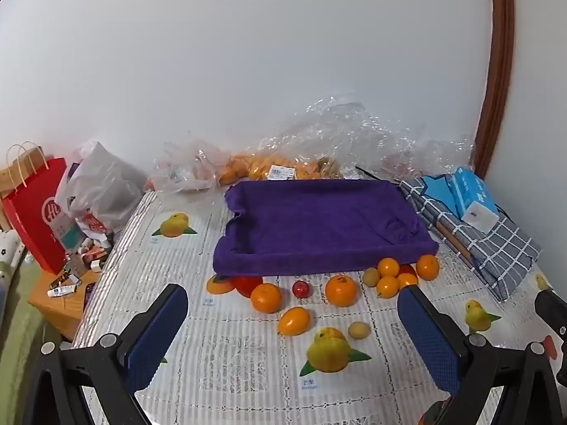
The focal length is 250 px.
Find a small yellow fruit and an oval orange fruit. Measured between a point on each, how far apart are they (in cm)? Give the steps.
Small yellow fruit: pixel (359, 330), depth ≈ 27.7 cm
Oval orange fruit: pixel (339, 288), depth ≈ 31.2 cm
Gap in the image plane ≈ 5.2 cm
Depth gap = 31.2 - 27.7 = 3.5 cm
Total distance = sqrt(gap in the image plane^2 + depth gap^2) = sqrt(5.2^2 + 3.5^2) = 6.3 cm
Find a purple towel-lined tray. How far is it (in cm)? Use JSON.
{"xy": [291, 227], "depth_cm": 44.8}
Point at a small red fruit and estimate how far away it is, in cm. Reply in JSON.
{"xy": [300, 288], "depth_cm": 32.9}
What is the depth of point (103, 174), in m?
0.468
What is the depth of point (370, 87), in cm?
56.0
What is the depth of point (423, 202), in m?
0.458
